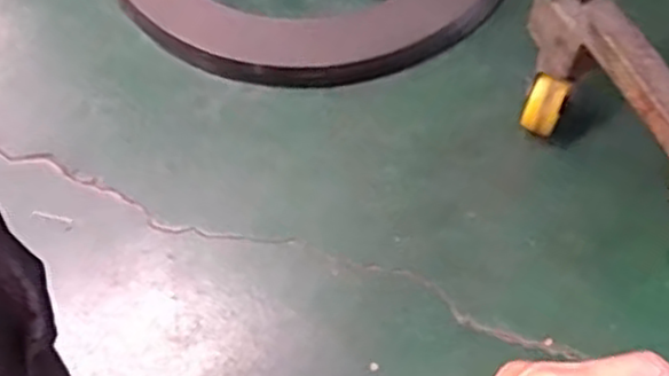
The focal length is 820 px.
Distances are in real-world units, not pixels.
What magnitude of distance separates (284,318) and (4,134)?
34.7cm

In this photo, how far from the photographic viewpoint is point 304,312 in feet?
2.423

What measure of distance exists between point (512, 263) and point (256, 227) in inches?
9.55

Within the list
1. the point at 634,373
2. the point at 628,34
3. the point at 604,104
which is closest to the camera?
the point at 634,373

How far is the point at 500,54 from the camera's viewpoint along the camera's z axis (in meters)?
0.859

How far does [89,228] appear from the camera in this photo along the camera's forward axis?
77.6 cm

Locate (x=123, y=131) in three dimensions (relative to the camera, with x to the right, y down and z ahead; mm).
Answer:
(-213, -57, 835)

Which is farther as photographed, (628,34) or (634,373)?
(628,34)

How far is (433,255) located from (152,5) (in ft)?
1.320

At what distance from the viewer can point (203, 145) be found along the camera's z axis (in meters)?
0.831

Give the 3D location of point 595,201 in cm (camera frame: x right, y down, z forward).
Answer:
(24.3, 1.2, 75.7)

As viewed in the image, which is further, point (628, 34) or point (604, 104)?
point (604, 104)

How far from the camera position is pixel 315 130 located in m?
0.827

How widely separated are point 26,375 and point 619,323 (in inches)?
19.93

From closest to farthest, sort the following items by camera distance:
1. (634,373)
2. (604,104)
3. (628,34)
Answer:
1. (634,373)
2. (628,34)
3. (604,104)

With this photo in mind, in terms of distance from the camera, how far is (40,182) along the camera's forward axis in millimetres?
802

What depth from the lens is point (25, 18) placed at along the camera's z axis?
90.4cm

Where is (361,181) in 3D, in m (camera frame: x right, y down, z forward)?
(0.027, -0.006, 0.794)

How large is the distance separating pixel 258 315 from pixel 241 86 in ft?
0.821

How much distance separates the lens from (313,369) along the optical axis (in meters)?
0.710

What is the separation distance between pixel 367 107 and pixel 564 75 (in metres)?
0.198

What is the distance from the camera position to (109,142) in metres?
0.831

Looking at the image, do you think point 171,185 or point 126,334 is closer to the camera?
point 126,334
